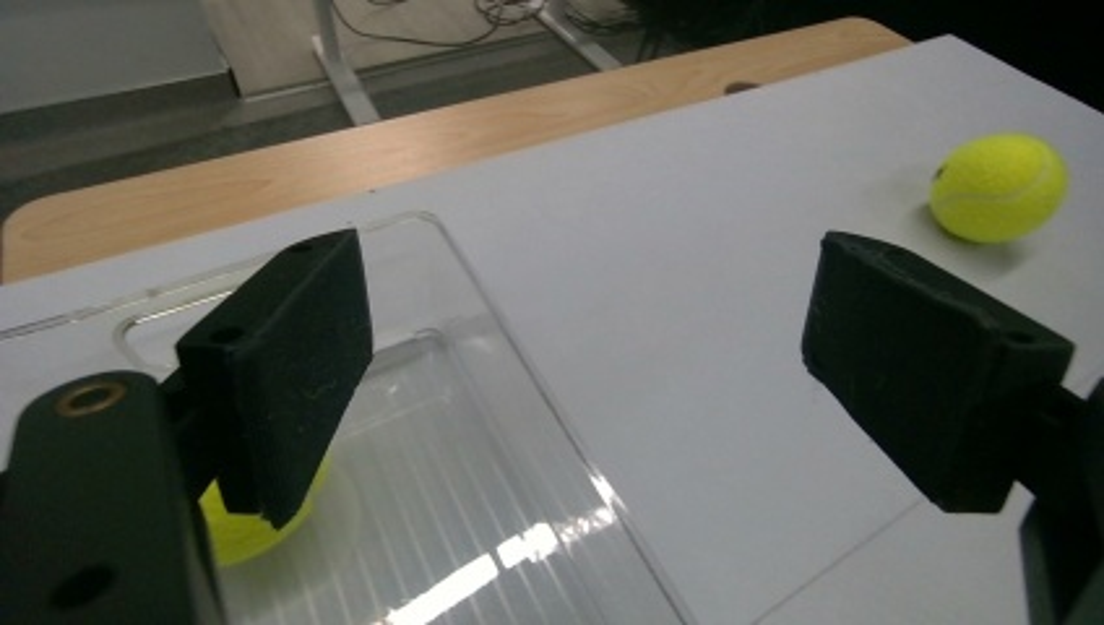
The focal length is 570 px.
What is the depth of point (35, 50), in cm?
135.8
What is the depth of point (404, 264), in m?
0.311
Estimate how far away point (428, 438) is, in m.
0.246
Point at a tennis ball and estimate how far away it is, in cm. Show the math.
Location: (1001, 175)
Opposite edges: (998, 134), (998, 240)
Size in the image = 240 − 134 = 106 px
True size ≈ 6.3 cm
Distance from the camera = focal length × true size ÷ size in the image = 570 × 6.3 ÷ 106 = 33.9 cm
